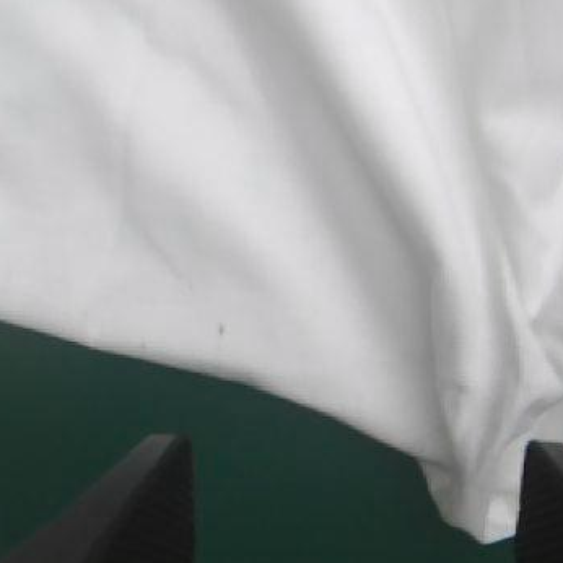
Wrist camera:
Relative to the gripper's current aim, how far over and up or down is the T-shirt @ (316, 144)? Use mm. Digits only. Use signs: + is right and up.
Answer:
-9, +33
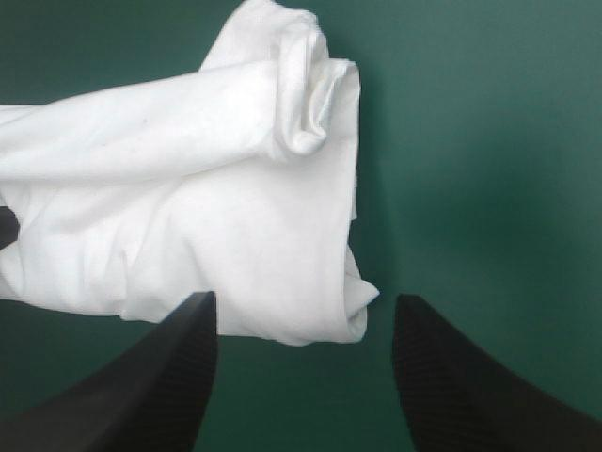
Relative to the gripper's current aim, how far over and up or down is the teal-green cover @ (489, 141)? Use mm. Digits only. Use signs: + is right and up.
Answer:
+82, +27
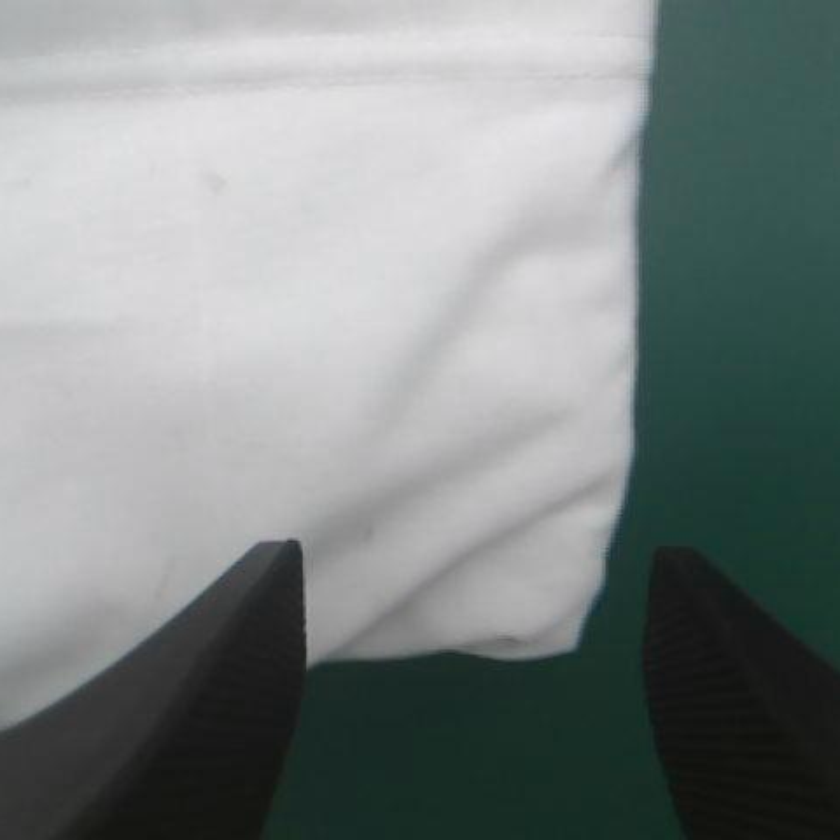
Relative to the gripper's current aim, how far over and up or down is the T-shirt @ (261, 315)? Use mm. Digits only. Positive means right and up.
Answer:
-47, +18
